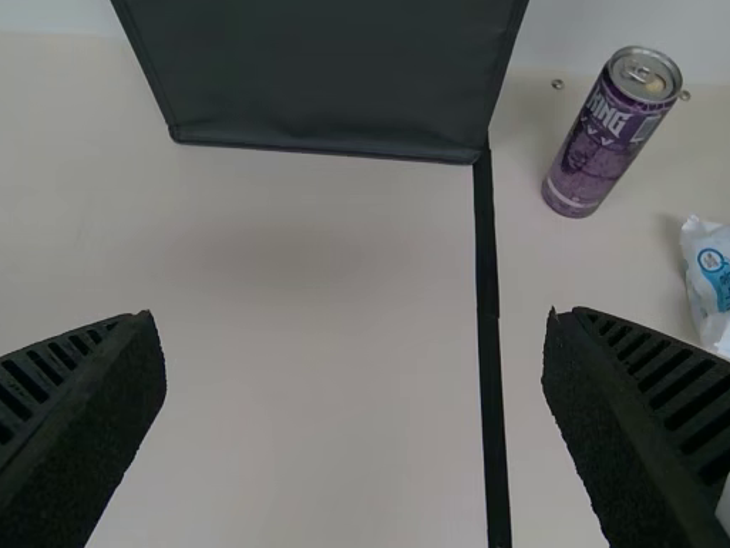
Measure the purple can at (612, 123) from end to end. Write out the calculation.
True size ≈ 15.2 cm
Endpoints: (556, 209), (660, 53)
Size in pixels = √((660 − 556)² + (209 − 53)²) = 187 px
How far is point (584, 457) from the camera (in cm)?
9.4
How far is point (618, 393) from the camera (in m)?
0.085
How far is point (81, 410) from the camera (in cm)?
8.3
